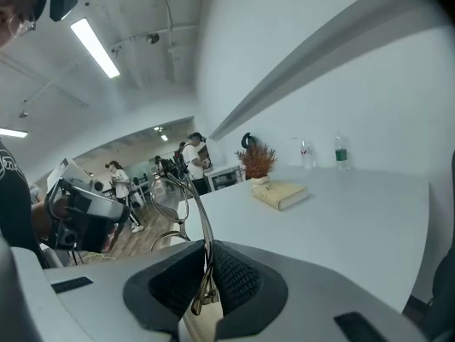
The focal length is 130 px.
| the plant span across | 166 mm |
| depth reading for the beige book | 462 mm |
